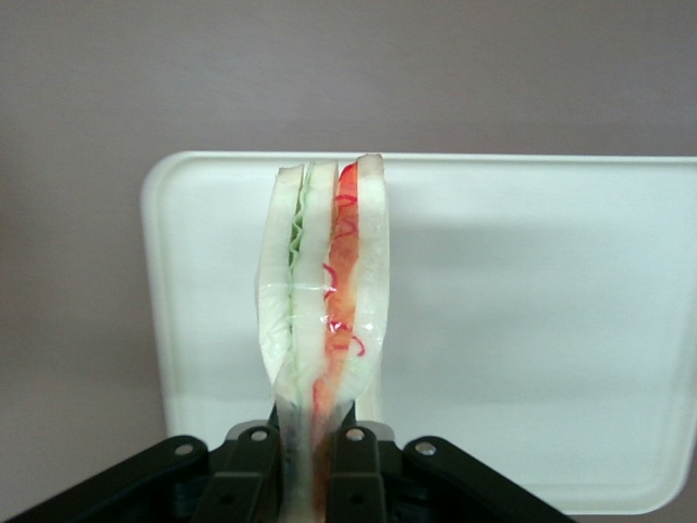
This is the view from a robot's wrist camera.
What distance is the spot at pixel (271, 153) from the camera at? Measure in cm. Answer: 26.2 centimeters.
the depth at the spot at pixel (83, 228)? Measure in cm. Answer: 27.5 centimeters.
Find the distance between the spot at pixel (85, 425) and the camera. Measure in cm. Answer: 31.1 centimeters.
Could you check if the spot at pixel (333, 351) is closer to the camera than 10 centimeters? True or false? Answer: False.
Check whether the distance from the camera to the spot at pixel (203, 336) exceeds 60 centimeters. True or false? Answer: False.
